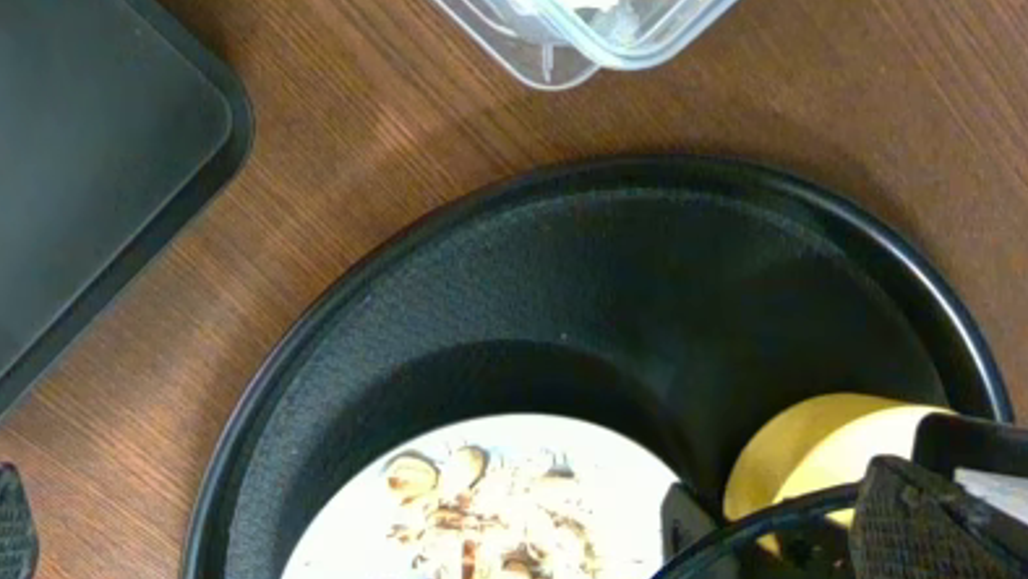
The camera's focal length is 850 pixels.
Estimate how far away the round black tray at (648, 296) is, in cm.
34.0
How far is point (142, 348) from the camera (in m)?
0.317
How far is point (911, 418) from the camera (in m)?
0.323
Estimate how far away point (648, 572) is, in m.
0.360
